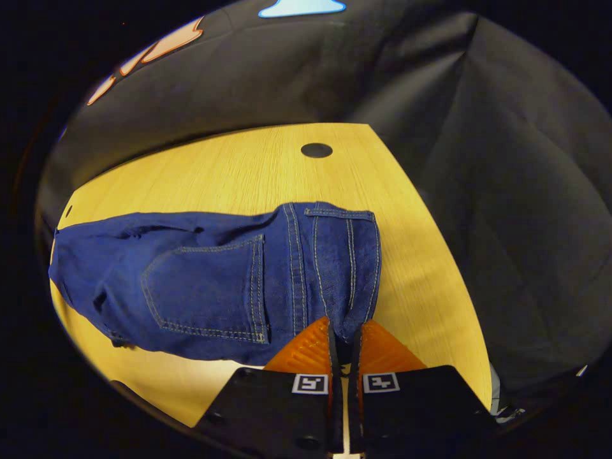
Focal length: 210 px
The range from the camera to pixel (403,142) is 18.0 inches.
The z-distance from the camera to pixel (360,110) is 14.3 inches.
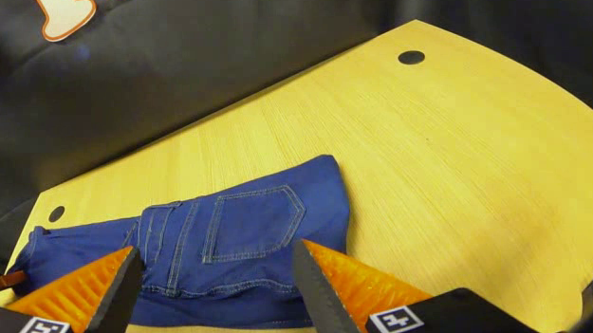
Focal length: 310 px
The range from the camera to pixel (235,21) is 19.9 inches.
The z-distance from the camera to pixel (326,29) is 23.0 inches.
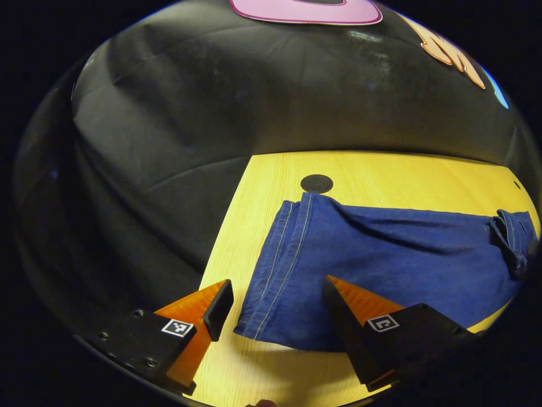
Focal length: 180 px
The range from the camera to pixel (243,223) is 9.9 inches.
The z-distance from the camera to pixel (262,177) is 12.7 inches.
